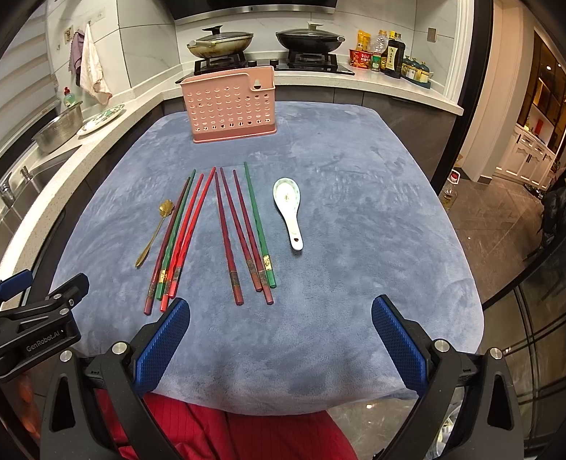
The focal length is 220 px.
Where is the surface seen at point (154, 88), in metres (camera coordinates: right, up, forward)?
(-0.578, 0.643, 0.742)

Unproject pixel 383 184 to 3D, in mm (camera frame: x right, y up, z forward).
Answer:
(170, 78, 351)

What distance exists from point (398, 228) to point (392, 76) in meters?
1.06

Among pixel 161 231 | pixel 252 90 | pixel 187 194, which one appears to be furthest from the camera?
pixel 252 90

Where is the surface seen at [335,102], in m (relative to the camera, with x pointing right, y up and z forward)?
(0.205, 0.503, 0.763)

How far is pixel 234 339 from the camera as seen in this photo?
0.663 ft

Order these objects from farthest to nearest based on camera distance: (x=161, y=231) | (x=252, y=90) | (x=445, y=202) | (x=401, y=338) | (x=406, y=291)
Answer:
(x=445, y=202)
(x=252, y=90)
(x=161, y=231)
(x=406, y=291)
(x=401, y=338)

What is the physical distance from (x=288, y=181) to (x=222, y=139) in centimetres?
22.4

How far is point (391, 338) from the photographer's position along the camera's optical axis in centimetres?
8.5

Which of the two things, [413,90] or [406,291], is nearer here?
[406,291]

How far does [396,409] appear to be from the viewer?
23.14 inches

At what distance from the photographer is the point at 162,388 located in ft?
0.54

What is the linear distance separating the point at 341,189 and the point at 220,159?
8.88 inches

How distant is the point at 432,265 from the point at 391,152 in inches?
10.95

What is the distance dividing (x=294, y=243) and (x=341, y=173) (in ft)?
0.58

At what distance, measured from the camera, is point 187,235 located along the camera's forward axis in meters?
0.28

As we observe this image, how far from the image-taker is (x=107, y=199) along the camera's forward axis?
0.35 meters

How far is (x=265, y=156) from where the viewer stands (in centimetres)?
39.9

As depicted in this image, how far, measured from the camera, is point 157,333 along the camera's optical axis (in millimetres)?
75

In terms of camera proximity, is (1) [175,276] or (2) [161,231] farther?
(2) [161,231]

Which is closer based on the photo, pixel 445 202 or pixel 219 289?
pixel 219 289

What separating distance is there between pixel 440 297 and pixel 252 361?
9.17 inches

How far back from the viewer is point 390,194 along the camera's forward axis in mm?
335
